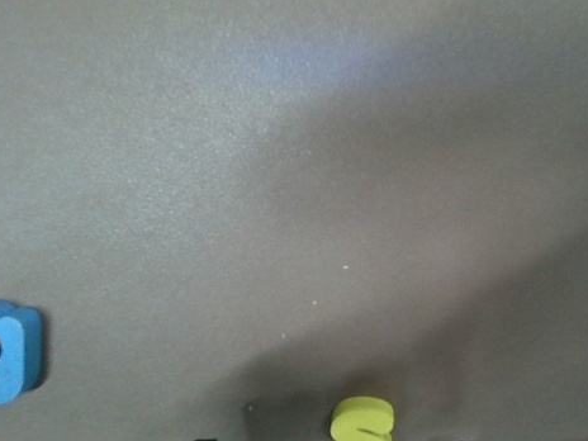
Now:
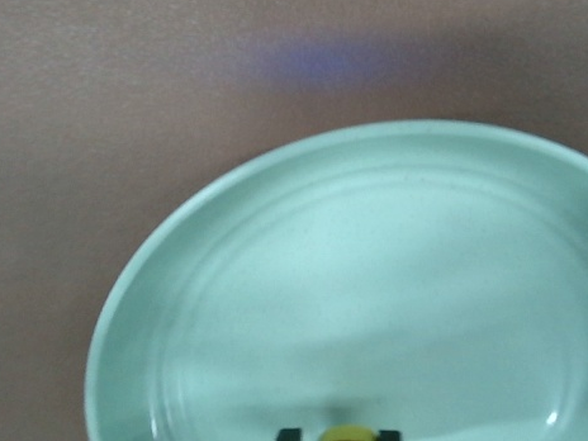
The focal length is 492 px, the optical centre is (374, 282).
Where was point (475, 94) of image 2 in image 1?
out of view
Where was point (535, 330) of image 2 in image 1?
out of view
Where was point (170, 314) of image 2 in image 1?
out of view
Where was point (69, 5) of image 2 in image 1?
out of view
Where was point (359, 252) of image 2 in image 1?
out of view
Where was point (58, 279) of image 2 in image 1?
out of view
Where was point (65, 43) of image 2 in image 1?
out of view
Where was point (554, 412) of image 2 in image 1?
out of view
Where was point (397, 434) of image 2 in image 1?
on the gripper
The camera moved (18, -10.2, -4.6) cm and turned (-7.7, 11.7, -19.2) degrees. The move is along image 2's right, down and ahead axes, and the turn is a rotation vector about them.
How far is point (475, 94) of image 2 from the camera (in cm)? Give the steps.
Match in image 1: out of view, so can't triangulate
Depth by eye ≈ 13.8 cm
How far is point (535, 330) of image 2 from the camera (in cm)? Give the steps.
Match in image 1: out of view, so can't triangulate
Depth by eye ≈ 16.5 cm
